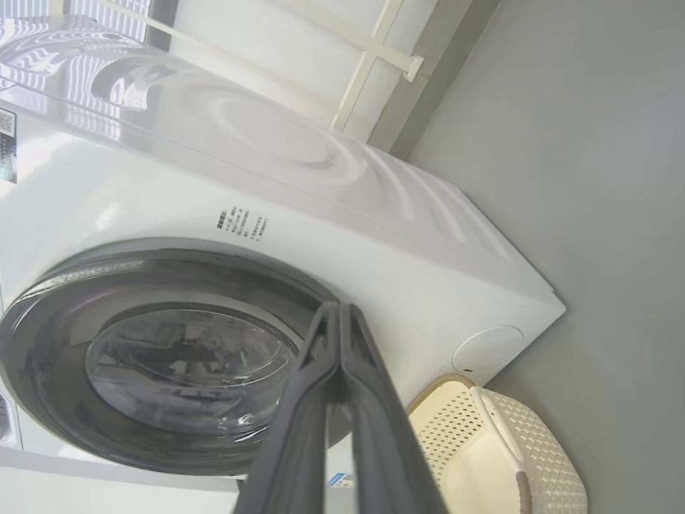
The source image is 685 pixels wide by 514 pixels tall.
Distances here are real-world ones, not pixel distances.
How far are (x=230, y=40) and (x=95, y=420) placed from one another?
3.184 feet

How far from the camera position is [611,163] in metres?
0.50

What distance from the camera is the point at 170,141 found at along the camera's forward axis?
324mm

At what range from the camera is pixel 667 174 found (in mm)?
431

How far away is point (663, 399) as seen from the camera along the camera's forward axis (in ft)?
1.21

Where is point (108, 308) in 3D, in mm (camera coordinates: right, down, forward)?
(-253, 56, 361)

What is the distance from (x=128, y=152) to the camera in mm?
286

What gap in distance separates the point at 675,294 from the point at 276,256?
440 millimetres

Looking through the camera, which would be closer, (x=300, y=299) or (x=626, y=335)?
(x=300, y=299)

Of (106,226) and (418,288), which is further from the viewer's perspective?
(418,288)

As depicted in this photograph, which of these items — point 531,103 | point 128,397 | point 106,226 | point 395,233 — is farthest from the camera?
point 531,103

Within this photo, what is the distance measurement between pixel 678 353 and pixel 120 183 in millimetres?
582

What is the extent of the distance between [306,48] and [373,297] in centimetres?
87.3

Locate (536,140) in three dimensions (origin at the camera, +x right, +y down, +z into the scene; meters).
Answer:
(0.356, -0.215, 0.651)

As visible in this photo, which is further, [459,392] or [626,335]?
[459,392]

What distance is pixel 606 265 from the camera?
0.47 m

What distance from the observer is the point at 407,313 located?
43.8 cm

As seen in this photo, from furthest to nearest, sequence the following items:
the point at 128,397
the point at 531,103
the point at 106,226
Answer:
the point at 531,103 > the point at 128,397 > the point at 106,226

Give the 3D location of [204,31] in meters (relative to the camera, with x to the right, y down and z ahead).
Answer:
(-0.384, -0.626, 0.932)

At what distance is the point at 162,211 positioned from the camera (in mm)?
320

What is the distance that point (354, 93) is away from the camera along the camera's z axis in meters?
0.99

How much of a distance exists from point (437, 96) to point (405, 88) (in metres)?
0.12

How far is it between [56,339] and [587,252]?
2.231 ft
